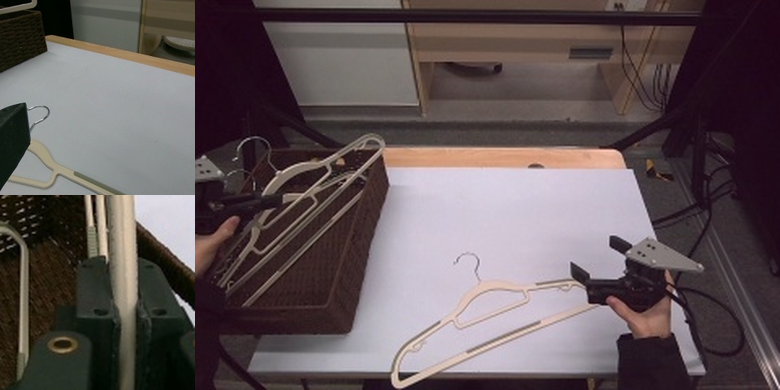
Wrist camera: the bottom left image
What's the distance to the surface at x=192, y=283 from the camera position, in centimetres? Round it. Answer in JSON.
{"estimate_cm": 23}
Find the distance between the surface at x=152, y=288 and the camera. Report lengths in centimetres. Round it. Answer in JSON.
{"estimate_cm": 9}
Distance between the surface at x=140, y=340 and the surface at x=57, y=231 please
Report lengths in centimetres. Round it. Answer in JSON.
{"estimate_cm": 31}
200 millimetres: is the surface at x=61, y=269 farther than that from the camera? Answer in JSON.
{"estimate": true}
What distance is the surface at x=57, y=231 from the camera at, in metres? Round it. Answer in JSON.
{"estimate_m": 0.38}
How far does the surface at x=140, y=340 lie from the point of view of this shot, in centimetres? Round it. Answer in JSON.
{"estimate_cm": 9}
